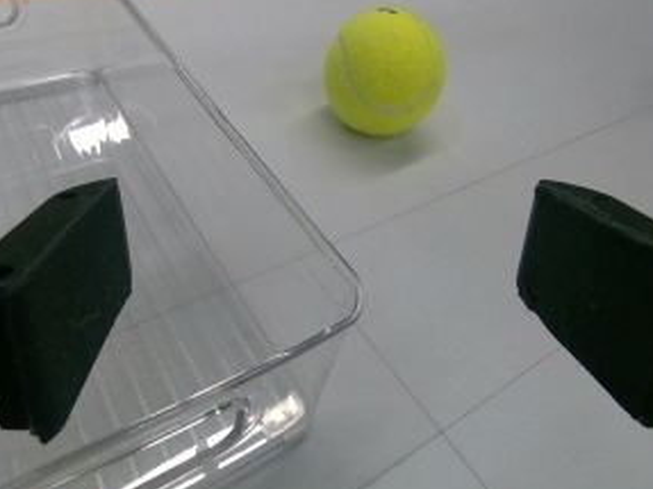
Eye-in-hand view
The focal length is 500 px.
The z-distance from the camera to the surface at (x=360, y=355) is 0.19m.
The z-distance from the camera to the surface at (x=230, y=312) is 0.20m.
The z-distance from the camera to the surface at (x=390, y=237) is 0.24m.
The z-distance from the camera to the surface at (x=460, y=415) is 0.18m.
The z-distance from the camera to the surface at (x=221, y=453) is 0.16m.
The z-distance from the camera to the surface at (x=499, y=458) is 0.18m.
